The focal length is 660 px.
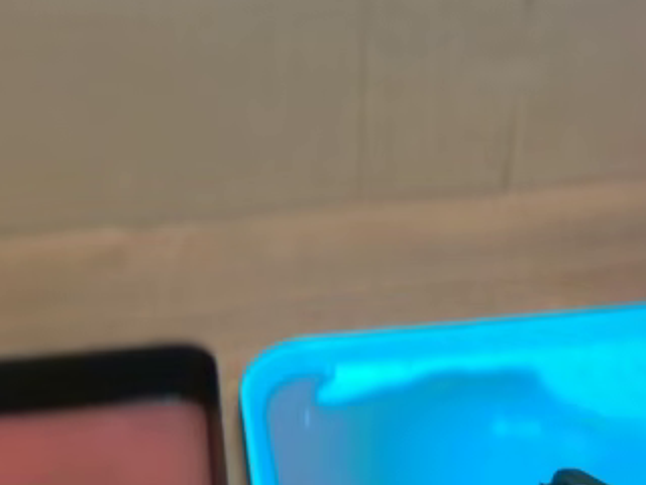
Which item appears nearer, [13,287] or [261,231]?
[13,287]

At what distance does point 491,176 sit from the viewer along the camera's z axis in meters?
0.674

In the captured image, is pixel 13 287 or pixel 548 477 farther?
pixel 13 287

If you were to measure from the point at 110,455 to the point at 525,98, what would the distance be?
495mm

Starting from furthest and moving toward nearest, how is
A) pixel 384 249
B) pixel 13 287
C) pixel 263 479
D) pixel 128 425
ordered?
pixel 384 249 → pixel 13 287 → pixel 128 425 → pixel 263 479

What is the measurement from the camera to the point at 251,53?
0.577 m

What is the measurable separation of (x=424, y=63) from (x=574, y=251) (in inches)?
8.14

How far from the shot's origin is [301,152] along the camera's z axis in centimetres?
62.5

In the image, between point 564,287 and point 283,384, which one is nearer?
point 283,384

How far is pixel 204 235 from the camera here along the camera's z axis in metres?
0.593

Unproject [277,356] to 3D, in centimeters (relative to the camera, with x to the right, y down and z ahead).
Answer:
(-2.9, 7.0, 40.3)

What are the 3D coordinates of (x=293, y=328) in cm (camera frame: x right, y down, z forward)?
(-2.2, 6.0, 45.9)

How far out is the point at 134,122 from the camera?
581 millimetres

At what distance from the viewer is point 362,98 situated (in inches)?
24.18

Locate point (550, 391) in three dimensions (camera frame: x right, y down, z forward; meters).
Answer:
(0.129, 0.086, 0.400)

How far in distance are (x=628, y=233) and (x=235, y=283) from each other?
33.4 cm

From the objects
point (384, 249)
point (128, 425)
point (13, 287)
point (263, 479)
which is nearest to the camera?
point (263, 479)

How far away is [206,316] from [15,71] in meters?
0.282

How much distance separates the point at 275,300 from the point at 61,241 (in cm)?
23.0

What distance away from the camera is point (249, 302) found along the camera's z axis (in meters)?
0.489

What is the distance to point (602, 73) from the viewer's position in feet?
2.133

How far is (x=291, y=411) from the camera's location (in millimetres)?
378

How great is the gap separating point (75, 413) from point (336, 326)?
0.185 meters
